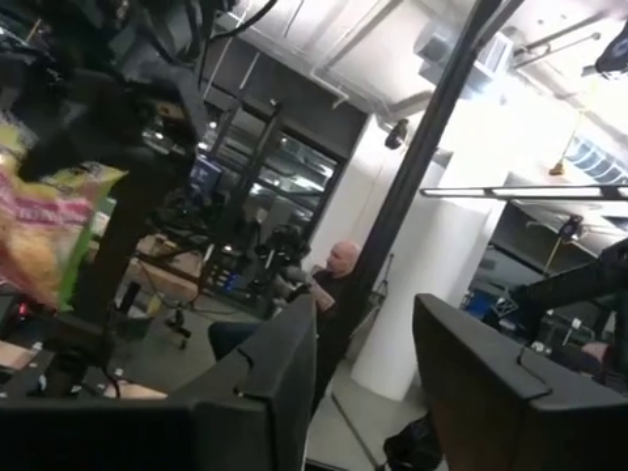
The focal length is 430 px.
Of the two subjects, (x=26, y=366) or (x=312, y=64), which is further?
(x=312, y=64)

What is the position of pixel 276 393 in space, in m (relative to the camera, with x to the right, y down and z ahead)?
(-0.005, 0.022, 0.060)

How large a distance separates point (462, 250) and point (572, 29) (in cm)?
234.2

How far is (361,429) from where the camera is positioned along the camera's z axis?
3273 millimetres

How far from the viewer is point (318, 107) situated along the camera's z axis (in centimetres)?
500.3

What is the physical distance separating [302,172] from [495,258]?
8.894ft

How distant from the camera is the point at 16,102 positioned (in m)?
0.300

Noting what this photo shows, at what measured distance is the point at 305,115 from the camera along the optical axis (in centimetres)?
497.9

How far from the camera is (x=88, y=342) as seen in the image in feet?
2.006

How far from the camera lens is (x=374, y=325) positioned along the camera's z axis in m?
4.405

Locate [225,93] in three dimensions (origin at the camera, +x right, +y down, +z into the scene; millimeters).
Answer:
(-972, -1571, 4744)

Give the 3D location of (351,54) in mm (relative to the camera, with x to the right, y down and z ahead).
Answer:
(364, -1754, 4099)

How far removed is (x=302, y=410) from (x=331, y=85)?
4944 mm

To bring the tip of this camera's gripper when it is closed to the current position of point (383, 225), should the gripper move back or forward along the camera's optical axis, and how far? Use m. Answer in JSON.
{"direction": "forward", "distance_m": 0.610}

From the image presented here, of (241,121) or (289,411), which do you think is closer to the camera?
(289,411)

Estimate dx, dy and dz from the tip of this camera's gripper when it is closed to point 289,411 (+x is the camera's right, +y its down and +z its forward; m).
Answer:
(-0.019, 0.008, -0.040)

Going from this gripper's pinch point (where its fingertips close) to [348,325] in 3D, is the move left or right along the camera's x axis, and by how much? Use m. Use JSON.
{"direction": "right", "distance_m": 0.044}

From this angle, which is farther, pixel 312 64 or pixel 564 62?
pixel 312 64

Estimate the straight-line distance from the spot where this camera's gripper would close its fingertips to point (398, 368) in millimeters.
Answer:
4346

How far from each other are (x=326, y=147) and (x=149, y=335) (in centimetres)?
289.6

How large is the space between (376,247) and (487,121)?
3412 millimetres

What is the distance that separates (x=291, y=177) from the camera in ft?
16.718

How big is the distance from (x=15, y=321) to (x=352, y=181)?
3636 millimetres

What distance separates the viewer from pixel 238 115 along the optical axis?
15.602 feet

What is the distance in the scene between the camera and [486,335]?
0.259 feet

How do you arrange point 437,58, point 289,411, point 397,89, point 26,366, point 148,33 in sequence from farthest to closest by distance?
point 397,89 > point 437,58 > point 26,366 > point 148,33 > point 289,411

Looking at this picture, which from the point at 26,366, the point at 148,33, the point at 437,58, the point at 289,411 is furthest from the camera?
the point at 437,58
